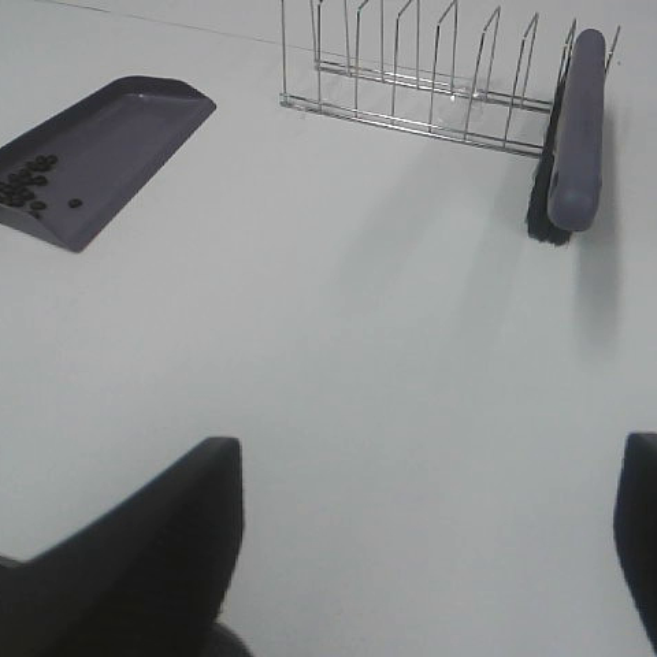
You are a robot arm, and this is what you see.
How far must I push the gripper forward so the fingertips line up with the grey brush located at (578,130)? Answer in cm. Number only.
35.7

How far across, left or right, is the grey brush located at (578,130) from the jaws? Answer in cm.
10.5 right

